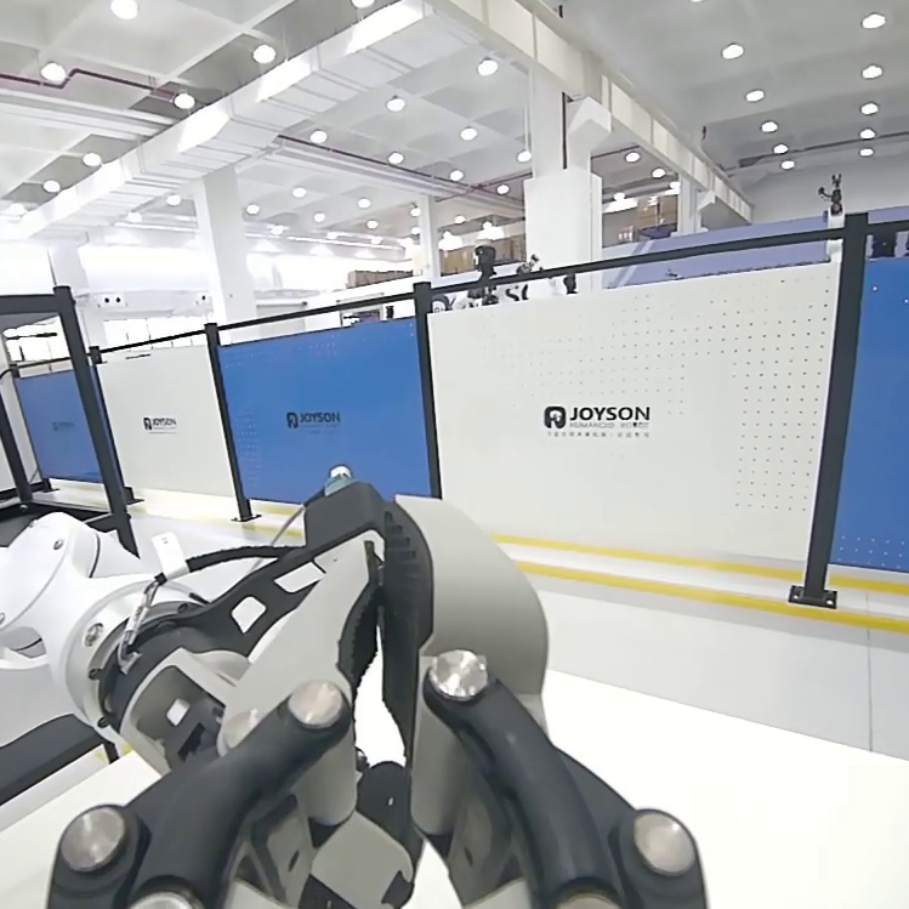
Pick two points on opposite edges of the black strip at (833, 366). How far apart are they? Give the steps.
Real span ≈ 108.2 cm
Endpoints: (811, 604), (847, 216)
Apparent span = √((847 - 811)² + (604 - 216)²) = 390 px
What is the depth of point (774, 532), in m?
1.76
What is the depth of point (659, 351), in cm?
176.7
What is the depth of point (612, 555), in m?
2.09
